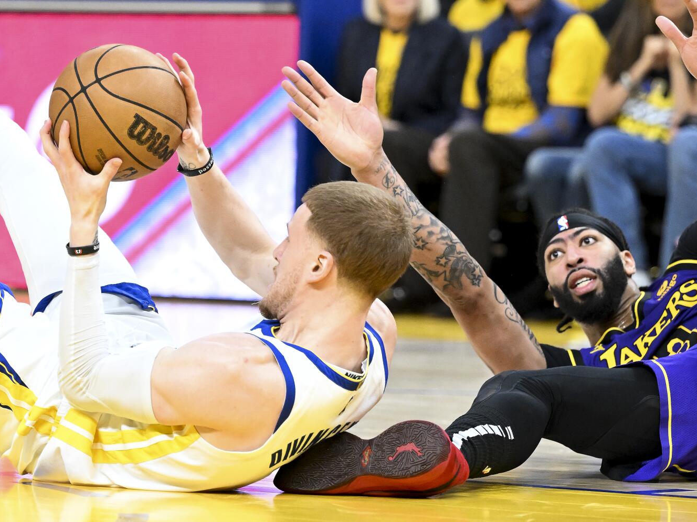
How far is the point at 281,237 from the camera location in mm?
16864

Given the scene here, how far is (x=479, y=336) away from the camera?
23.3 ft

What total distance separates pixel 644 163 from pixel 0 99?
5888mm

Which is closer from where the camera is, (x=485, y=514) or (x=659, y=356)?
(x=485, y=514)

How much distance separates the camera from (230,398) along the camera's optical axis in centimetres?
480

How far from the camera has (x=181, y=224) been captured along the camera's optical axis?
17.0 meters

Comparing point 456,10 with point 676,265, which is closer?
point 676,265

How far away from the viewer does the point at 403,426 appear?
5190 millimetres

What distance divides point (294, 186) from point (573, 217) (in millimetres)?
9514

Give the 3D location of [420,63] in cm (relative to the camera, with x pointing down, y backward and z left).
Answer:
(-168, -1704, -61)

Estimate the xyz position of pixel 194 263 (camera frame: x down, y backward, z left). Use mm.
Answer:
(25, -17120, 1305)

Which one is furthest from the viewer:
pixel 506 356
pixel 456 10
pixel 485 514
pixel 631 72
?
pixel 456 10

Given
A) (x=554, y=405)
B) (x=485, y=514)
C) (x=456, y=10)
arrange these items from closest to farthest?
1. (x=485, y=514)
2. (x=554, y=405)
3. (x=456, y=10)

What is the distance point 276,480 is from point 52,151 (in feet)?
3.52

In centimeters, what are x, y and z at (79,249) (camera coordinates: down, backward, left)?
(-3, -492, 66)

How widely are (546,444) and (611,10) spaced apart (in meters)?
9.46

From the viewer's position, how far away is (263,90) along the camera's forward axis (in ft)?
56.3

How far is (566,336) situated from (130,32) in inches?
207

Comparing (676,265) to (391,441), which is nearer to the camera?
(391,441)

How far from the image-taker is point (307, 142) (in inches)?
695

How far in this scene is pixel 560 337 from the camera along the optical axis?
46.4 ft

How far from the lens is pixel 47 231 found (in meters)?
6.10

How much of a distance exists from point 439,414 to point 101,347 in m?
3.01
